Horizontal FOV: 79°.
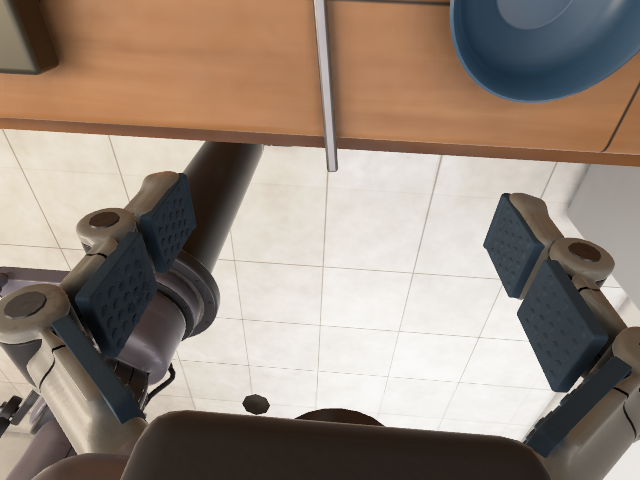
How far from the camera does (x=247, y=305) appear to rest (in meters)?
1.83

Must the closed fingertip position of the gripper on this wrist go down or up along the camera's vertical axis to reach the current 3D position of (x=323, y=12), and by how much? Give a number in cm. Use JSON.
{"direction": "up", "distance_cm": 14.8}

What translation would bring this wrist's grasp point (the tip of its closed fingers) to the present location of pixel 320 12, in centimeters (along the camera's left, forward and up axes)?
(0.7, 13.5, 14.9)

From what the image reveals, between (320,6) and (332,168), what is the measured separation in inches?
4.93

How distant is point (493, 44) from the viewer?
27.4 centimetres

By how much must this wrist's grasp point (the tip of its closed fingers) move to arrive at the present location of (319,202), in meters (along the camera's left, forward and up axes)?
(0.009, 1.315, 0.129)

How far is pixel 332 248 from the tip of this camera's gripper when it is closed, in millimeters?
1447

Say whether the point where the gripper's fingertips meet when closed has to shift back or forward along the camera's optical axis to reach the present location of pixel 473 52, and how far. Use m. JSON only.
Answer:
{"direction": "forward", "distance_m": 0.127}

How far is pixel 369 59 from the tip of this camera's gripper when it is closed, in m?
0.20

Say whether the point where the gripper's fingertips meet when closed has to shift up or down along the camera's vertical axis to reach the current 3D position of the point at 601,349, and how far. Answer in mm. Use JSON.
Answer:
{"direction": "down", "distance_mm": 37}

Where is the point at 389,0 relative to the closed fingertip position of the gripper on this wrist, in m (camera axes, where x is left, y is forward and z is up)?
(-0.042, 0.134, 0.157)

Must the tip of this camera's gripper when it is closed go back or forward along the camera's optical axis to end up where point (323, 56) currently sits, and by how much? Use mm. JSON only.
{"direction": "forward", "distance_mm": 152}

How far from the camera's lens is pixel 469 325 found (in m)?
1.81

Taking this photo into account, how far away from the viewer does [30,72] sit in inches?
11.44

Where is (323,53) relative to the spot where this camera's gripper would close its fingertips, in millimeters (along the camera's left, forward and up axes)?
(5, 151, 127)

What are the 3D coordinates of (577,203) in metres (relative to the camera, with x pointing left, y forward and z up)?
(-0.880, 1.333, 0.125)

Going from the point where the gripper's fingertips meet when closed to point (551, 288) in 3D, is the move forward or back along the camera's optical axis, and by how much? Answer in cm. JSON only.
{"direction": "back", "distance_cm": 4.0}

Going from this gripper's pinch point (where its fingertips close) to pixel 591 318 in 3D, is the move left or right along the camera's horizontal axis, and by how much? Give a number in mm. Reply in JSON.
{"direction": "right", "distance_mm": 54}
